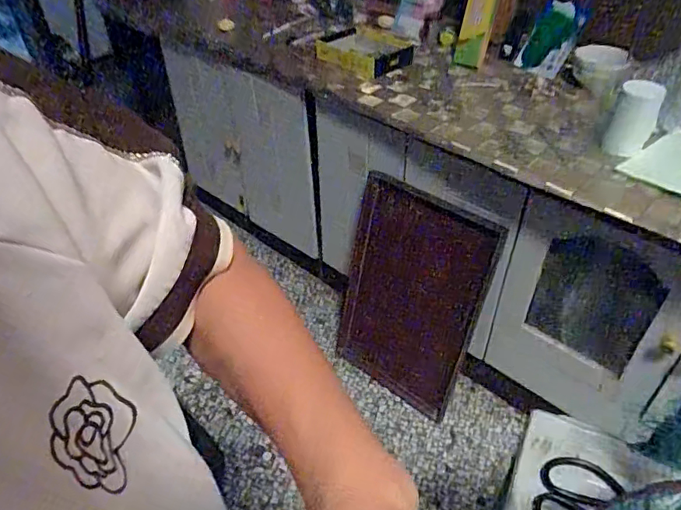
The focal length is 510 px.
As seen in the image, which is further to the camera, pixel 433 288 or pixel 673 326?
pixel 433 288

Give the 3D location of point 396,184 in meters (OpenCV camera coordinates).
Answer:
(0.135, -0.170, 1.226)

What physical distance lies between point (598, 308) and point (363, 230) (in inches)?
23.28

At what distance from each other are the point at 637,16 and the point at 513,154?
1.564 feet

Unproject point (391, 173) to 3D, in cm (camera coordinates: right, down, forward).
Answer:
(12.2, -19.6, 122.4)

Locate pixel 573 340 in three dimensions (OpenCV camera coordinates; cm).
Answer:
(52.2, 19.1, 114.2)

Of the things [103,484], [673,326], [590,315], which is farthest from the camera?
[590,315]

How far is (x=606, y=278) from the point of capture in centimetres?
99.8

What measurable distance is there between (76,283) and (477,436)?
1.30 metres

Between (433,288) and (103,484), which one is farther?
(433,288)

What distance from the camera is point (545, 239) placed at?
102.9 centimetres

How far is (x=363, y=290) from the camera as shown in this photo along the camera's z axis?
1414 mm

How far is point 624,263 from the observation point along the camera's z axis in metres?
0.95

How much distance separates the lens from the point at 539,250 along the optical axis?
1.06 meters

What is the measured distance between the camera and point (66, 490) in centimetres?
19.6

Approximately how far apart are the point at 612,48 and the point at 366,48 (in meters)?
0.59

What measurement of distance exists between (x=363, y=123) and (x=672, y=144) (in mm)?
645

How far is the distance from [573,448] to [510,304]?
64.4 centimetres

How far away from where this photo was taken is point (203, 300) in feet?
0.95

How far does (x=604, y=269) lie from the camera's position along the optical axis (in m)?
0.99

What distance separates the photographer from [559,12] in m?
1.22

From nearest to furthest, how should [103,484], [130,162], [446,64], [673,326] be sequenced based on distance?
[103,484], [130,162], [673,326], [446,64]

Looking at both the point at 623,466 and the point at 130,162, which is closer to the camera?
the point at 130,162
